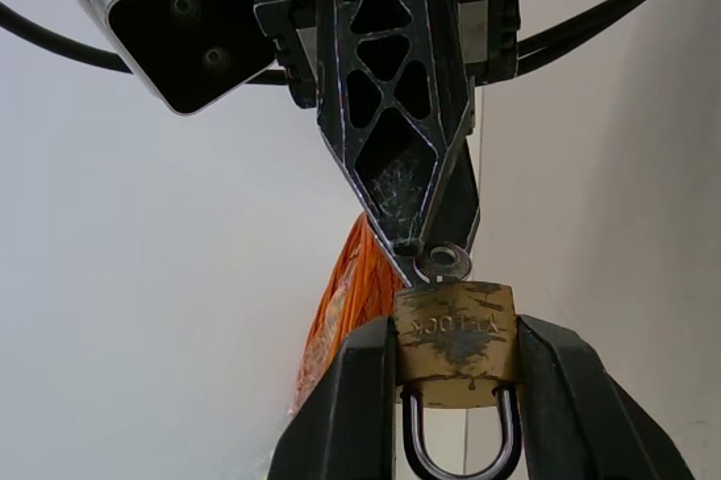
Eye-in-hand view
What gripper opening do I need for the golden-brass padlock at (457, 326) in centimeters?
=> A grasp on the golden-brass padlock at (457, 326) requires a jaw opening of about 2.1 cm.
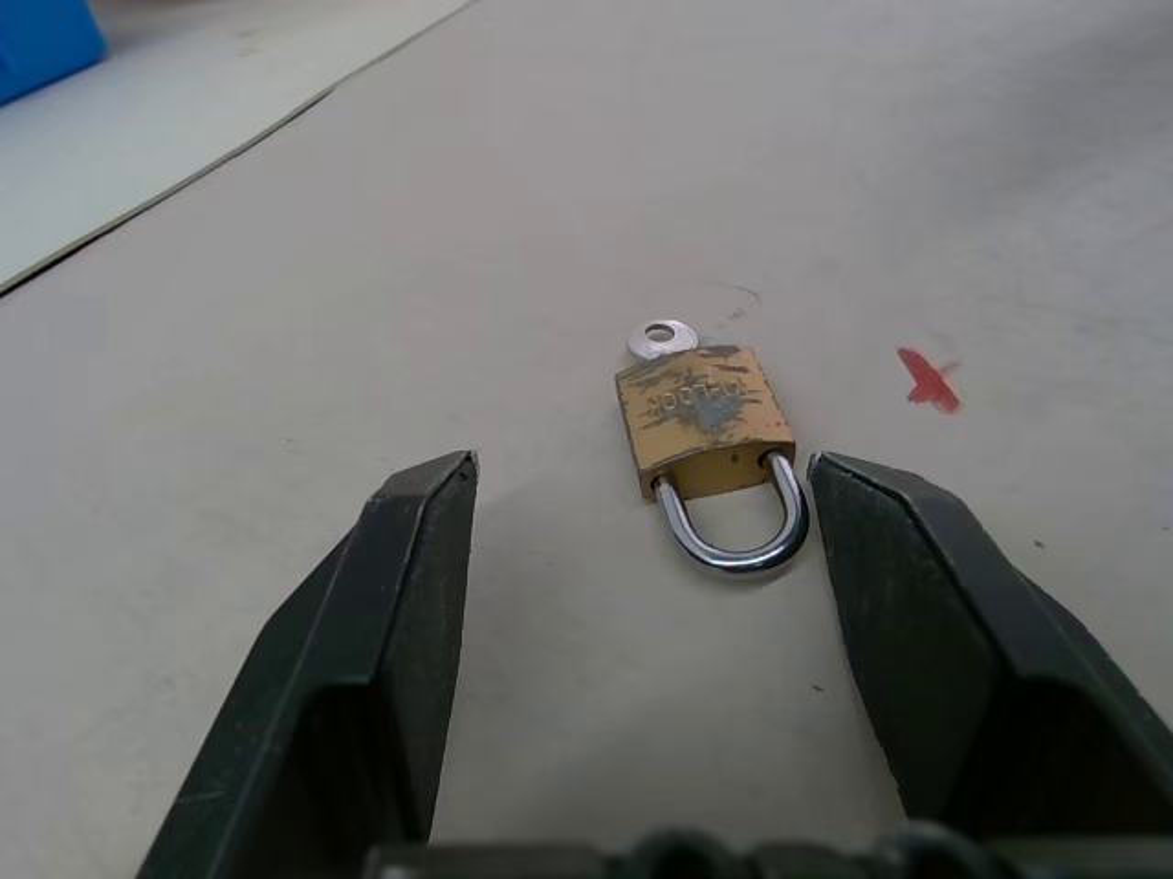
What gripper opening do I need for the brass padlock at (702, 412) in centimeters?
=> A grasp on the brass padlock at (702, 412) requires a jaw opening of about 2.3 cm.
